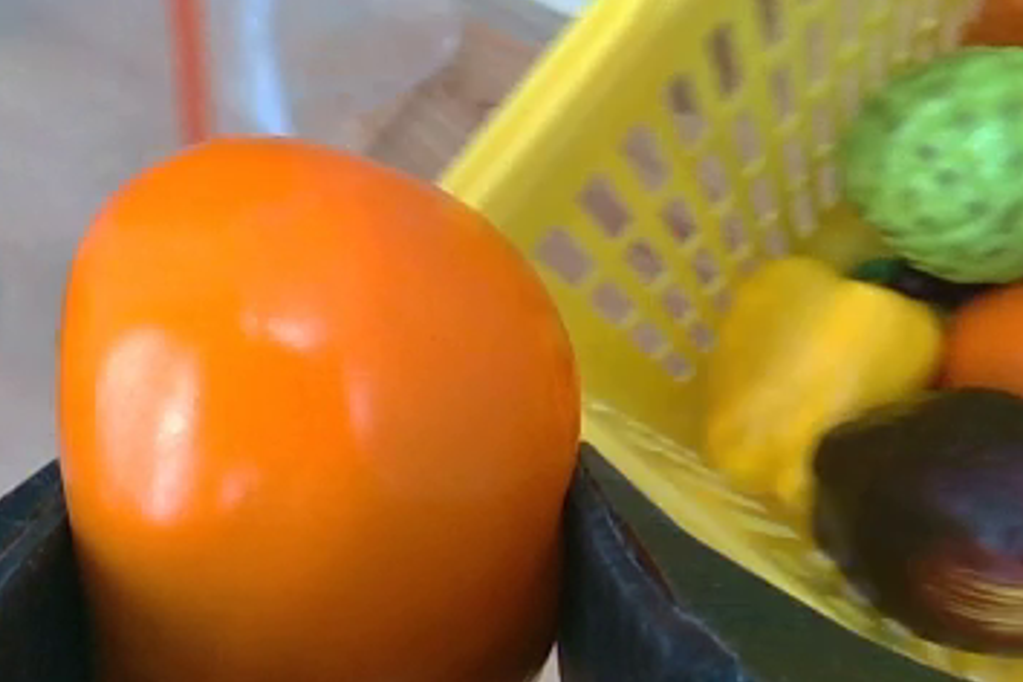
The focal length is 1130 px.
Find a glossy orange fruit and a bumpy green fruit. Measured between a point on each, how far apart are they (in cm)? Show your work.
Glossy orange fruit: at (322, 403), depth ≈ 10.6 cm
Bumpy green fruit: at (969, 157), depth ≈ 33.7 cm
Difference in the image plane ≈ 19.1 cm
Depth difference = 33.7 - 10.6 = 23.1 cm
Distance = sqrt(difference in the image plane^2 + depth difference^2) = sqrt(19.1^2 + 23.1^2) = 30.0 cm
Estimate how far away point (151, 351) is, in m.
0.11
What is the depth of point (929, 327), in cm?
37.0
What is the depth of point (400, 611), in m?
0.11
